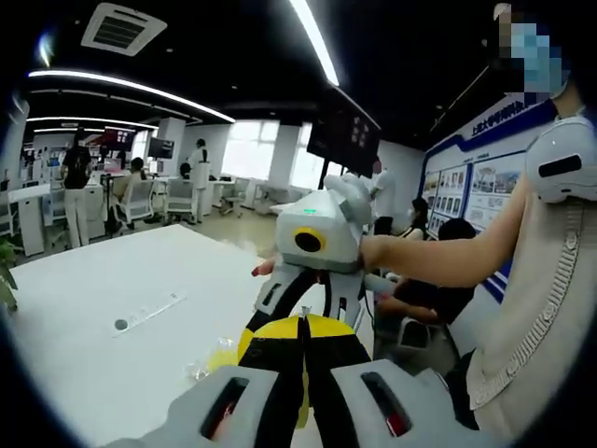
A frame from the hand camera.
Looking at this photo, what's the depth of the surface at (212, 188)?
The depth is 400 centimeters.
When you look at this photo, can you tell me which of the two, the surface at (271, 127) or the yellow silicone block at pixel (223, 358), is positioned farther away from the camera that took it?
The surface at (271, 127) is more distant.
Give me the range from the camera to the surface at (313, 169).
Looks like 492 centimeters.
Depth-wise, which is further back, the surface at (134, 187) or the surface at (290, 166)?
It's the surface at (290, 166).
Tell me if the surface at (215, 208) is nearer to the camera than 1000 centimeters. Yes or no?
yes
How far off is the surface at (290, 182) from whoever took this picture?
Its depth is about 511 centimeters.
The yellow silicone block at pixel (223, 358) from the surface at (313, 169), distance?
That's roughly 493 centimeters.
